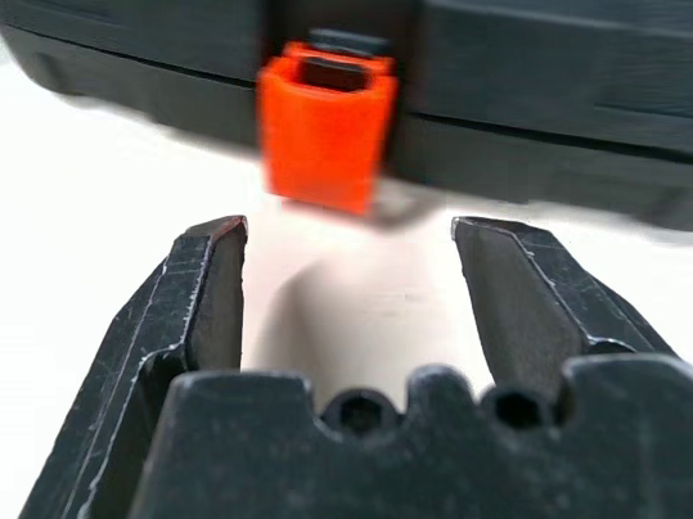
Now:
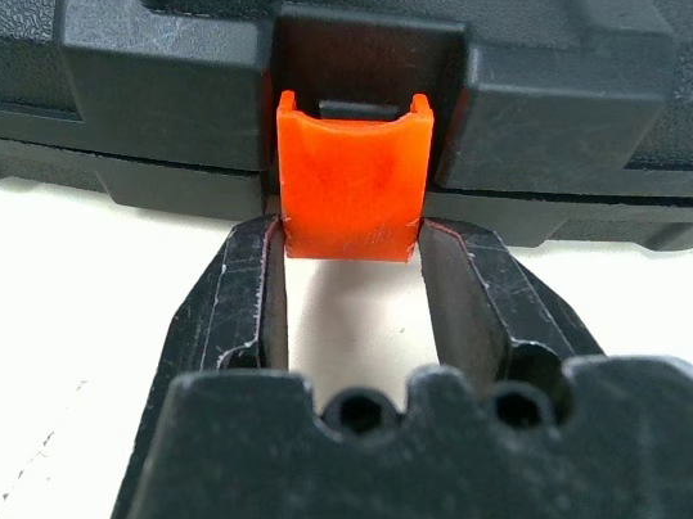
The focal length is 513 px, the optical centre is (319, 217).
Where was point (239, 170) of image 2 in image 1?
[243, 81]
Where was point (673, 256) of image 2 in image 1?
[676, 235]
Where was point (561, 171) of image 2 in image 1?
[529, 102]
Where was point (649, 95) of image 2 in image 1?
[609, 23]
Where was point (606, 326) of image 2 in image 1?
hidden
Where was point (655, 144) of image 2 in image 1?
[625, 82]
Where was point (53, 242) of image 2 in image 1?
[95, 143]
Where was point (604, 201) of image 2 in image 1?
[582, 145]
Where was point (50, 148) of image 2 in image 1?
[100, 54]
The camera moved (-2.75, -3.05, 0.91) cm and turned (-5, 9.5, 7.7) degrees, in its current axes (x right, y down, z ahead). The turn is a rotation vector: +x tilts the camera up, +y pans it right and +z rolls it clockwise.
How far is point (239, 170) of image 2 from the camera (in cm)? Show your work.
Match in image 1: (243, 81)
Lens distortion: small
Corrected for the turn = (243, 81) rotated by (5, -9.5, -7.7) degrees = (127, 43)
Shift in y = 43 - 170 = -127 px
Pixels from centre = 43 - 217 = -174 px
Depth = (focal length * move down - pixels from centre * move ahead) / shift = (513 * (-3.05) - (-174) * 0.91) / (-127) = (-1564.65 - (-158.34)) / (-127) = -1406.31 / (-127) = 11.1 cm
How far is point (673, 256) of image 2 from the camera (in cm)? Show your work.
Match in image 1: (676, 235)
Lens distortion: small
Corrected for the turn = (676, 235) rotated by (5, -9.5, -7.7) degrees = (560, 152)
Shift in x = 560 - 673 = -113 px
Pixels from centre = 560 - 319 = 241 px
Depth = (focal length * move right - pixels from centre * move ahead) / shift = (513 * (-2.75) - 241 * 0.91) / (-113) = (-1410.75 - 219.31) / (-113) = -1630.06 / (-113) = 14.4 cm
